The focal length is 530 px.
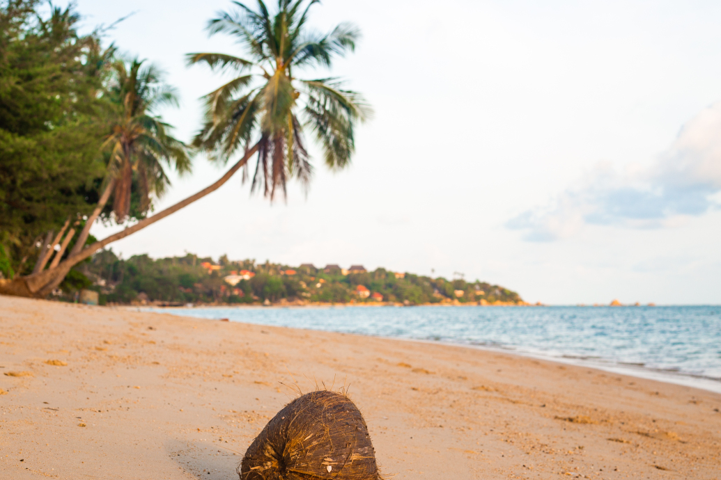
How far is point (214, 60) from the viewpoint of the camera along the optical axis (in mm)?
16422

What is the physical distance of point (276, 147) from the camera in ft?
52.3

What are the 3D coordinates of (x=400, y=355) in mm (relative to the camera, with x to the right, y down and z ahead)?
(942, 2673, 12124)

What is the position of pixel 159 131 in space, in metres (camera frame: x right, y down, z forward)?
(-7.92, -4.26, 21.08)

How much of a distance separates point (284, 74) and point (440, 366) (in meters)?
10.4

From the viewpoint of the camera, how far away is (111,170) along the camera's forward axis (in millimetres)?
18855

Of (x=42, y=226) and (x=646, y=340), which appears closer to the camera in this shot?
(x=42, y=226)

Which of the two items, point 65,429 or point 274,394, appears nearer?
point 65,429

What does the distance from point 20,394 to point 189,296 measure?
78834 millimetres

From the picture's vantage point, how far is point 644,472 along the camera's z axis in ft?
14.6

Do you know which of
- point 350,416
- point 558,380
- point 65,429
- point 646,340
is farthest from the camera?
point 646,340

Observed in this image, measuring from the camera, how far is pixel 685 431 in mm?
6452

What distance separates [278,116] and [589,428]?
11731mm

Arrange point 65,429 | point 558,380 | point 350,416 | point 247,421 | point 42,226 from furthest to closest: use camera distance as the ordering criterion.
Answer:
1. point 42,226
2. point 558,380
3. point 247,421
4. point 65,429
5. point 350,416

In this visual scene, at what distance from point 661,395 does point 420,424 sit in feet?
22.3

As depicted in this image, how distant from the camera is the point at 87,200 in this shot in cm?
2121

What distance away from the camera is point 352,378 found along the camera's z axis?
7.57 m

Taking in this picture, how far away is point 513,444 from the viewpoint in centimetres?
491

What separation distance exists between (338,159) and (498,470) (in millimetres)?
13798

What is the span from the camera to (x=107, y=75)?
18634 millimetres

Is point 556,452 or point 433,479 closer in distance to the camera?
point 433,479

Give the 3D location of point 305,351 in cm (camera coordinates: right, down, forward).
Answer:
(-101, 206, 969)

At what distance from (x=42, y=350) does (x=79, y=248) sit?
14.0 meters
